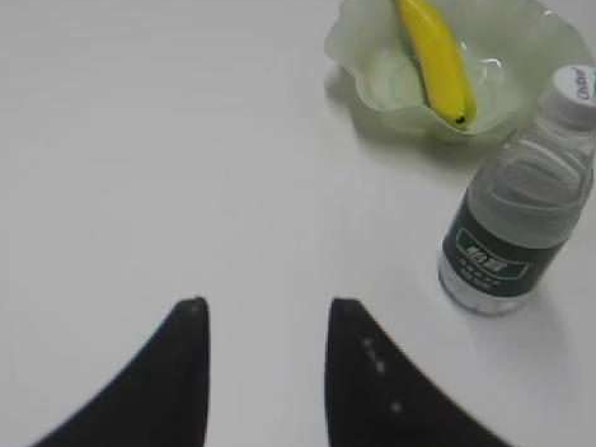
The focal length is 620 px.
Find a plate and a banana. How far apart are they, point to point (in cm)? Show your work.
Plate: at (386, 85), depth ≈ 55.6 cm
Banana: at (430, 47), depth ≈ 53.7 cm
Difference in the image plane ≈ 4.4 cm
Depth difference = 55.6 − 53.7 = 1.9 cm
Straight-line distance = √(difference in the image plane² + depth difference²) = √(4.4² + 1.9²) = 4.8 cm
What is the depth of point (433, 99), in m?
0.487
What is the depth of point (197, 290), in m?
0.408
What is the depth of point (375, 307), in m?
0.402
